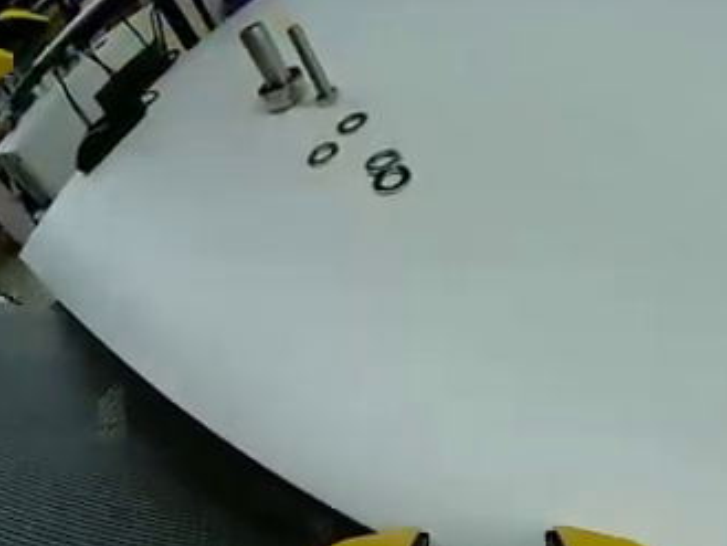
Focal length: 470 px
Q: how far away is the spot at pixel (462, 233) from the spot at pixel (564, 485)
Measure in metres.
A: 0.107 m
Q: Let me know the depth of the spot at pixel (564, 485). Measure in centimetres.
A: The depth is 11.4 cm.
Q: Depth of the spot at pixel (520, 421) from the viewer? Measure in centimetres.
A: Roughly 13.1 cm from the viewpoint.
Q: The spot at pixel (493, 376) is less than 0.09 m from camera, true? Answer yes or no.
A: no
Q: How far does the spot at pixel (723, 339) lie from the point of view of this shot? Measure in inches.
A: 4.6 in or so.
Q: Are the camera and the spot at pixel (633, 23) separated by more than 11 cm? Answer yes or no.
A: yes
